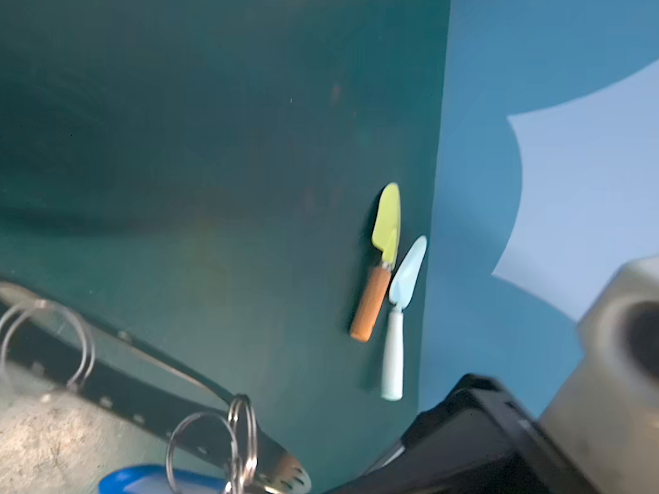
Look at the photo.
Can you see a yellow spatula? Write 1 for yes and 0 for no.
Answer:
1
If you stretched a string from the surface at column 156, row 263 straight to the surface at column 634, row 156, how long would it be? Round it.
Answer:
24 in
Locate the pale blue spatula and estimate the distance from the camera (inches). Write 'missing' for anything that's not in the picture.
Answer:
column 407, row 269, 23 in
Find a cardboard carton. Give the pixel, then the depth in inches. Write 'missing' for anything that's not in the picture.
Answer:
missing
